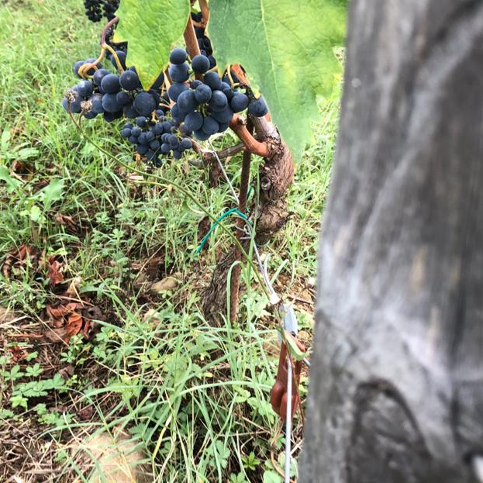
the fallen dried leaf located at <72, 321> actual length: 104 millimeters
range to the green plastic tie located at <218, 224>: 941 millimeters
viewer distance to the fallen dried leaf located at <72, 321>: 1109 millimeters
